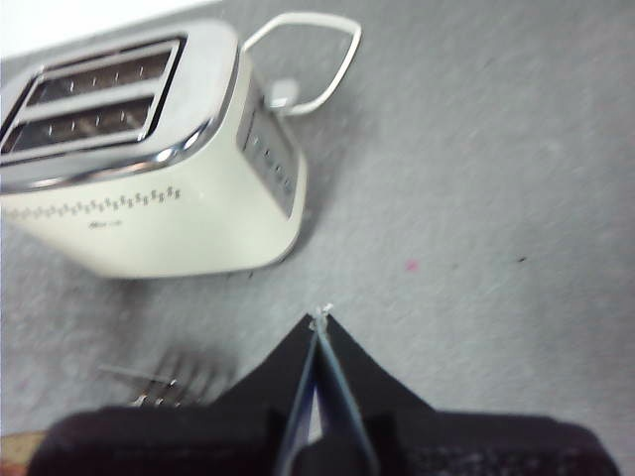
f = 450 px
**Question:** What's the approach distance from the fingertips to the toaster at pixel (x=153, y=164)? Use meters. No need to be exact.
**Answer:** 0.18 meters

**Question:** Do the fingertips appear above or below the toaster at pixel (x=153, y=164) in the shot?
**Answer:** Below

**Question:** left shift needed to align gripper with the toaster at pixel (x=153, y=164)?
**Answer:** Yes

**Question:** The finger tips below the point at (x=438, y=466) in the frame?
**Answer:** No

